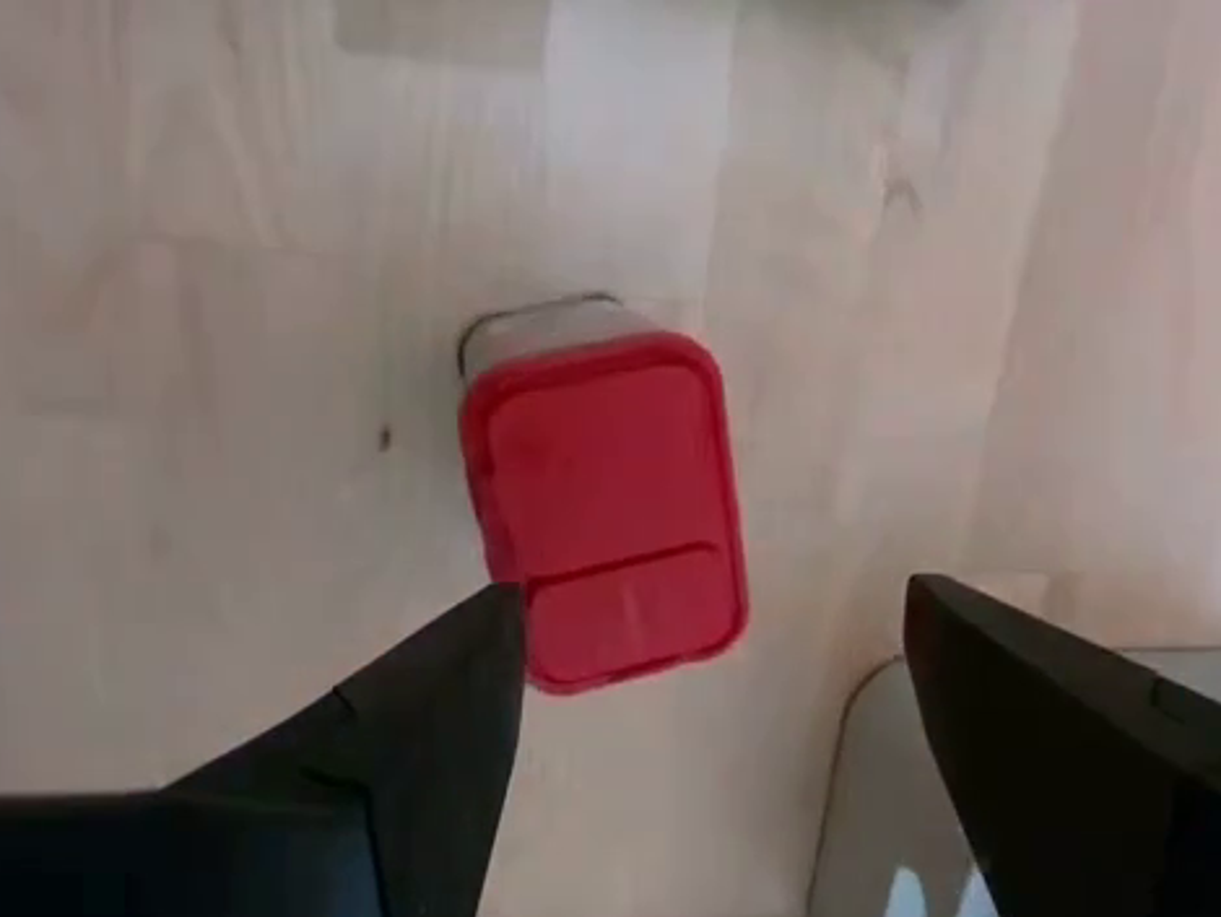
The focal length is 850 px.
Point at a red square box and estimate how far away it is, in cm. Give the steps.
Pixel: (601, 507)
Endpoints: (474, 511), (733, 470)
Span in pixels = √((733 − 474)² + (511 − 470)²) = 262 px
Real span ≈ 4.7 cm
Depth = focal length × real span / span in pixels = 850 × 4.7 / 262 = 15.2 cm
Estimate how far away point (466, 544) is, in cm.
23.3
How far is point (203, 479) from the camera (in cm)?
21.5
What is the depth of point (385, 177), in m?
0.20
